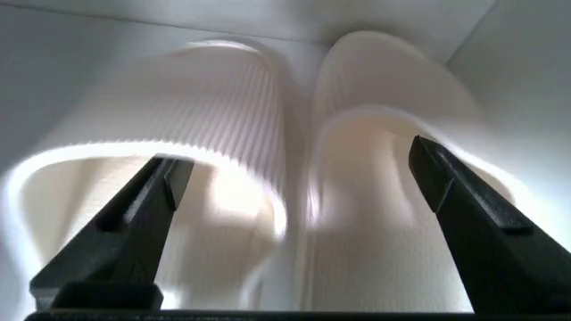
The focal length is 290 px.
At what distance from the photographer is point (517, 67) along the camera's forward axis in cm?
15.9

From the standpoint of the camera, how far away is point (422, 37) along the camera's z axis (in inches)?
7.96

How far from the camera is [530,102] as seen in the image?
0.497 ft

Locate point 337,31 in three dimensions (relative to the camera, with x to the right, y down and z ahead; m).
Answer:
(0.036, -0.087, 0.198)

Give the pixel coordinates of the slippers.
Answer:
(214, 106)

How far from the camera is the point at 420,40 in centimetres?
20.4

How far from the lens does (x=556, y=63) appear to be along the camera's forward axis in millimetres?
139

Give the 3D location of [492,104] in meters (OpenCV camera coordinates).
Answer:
(0.125, -0.033, 0.174)

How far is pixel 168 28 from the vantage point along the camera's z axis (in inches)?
7.39

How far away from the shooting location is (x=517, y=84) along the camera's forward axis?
0.158 m

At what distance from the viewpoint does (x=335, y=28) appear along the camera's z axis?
7.69 inches
